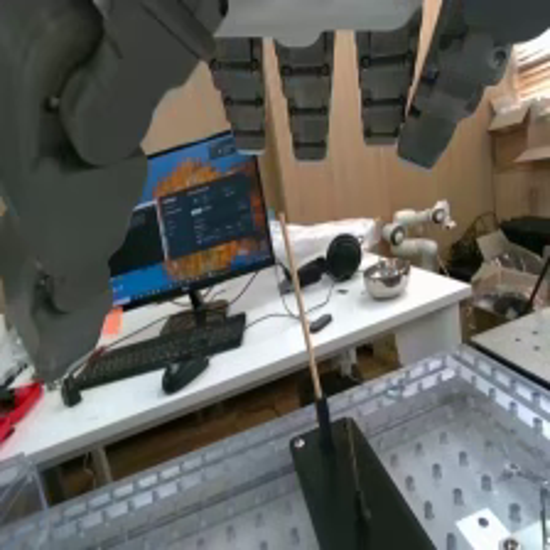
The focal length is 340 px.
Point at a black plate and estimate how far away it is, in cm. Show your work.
Pixel: (362, 492)
Opposite edges: (312, 526), (388, 478)
Size in the image = sqrt((388 - 312)**2 + (526 - 478)**2) = 90 px
Real size ~ 6.9 cm
Distance = focal length * real size / size in the image = 340 * 6.9 / 90 = 26.1 cm
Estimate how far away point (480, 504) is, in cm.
24.0
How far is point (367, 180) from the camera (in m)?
2.673
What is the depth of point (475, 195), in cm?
296.5
